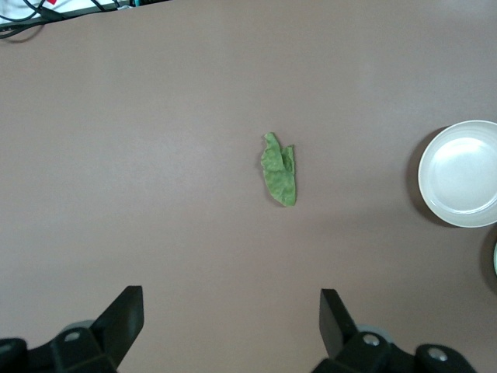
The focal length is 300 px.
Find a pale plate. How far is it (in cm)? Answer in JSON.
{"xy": [458, 165], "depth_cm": 56.6}
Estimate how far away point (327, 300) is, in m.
0.137
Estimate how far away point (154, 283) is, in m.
0.626
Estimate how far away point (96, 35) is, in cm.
60.0
